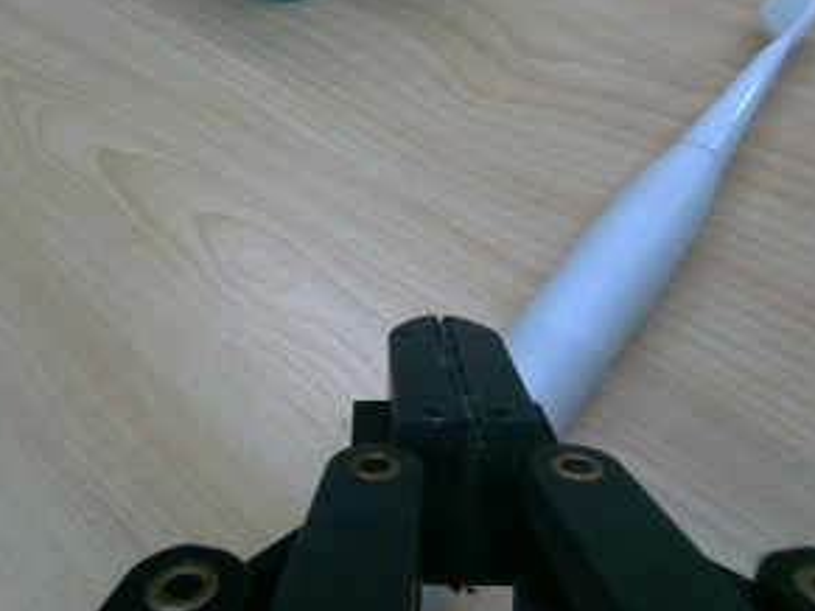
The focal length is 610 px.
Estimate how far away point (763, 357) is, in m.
0.155
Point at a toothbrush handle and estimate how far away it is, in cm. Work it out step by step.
Position in the image: (572, 329)
Opposite edges: (574, 250), (650, 302)
Apparent size = sqrt((650 - 574)^2 + (302 - 250)^2) = 92 px
Real size: about 2.3 cm
Distance from the camera = focal length * real size / apparent size = 610 * 2.3 / 92 = 15.2 cm
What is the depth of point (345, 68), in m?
0.227
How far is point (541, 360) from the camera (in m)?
0.145
